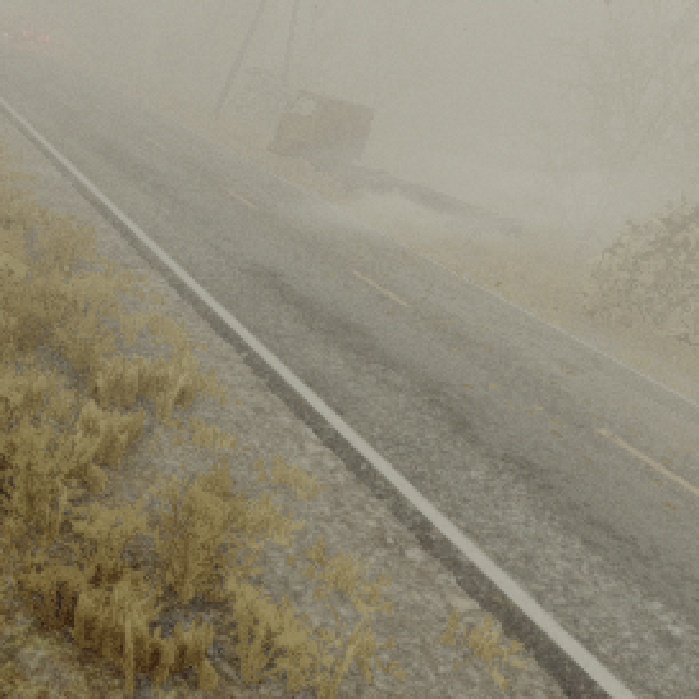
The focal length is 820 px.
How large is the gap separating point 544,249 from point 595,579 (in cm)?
1710

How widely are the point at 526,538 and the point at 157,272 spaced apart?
19.9 ft

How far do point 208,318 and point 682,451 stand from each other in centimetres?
568

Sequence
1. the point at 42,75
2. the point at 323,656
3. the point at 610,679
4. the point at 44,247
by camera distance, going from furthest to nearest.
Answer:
the point at 42,75, the point at 44,247, the point at 610,679, the point at 323,656

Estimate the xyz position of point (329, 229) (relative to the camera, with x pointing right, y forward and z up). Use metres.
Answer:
(-0.47, 17.11, 2.54)

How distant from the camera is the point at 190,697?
15.7ft

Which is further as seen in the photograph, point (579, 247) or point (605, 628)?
point (579, 247)

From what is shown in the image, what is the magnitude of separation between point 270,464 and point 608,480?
3.62 metres

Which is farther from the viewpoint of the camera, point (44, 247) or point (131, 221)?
point (131, 221)

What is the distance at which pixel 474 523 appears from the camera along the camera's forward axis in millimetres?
7531

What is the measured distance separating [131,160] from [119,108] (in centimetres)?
924

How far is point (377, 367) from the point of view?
10166 mm

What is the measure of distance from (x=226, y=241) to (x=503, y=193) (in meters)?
26.5

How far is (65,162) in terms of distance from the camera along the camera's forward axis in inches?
617

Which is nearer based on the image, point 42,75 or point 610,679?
point 610,679

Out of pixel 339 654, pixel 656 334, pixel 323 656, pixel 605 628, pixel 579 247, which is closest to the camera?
pixel 323 656

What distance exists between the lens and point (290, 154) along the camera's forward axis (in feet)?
84.6

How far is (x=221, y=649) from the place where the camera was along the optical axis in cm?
521

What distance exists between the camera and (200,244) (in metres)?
12.8
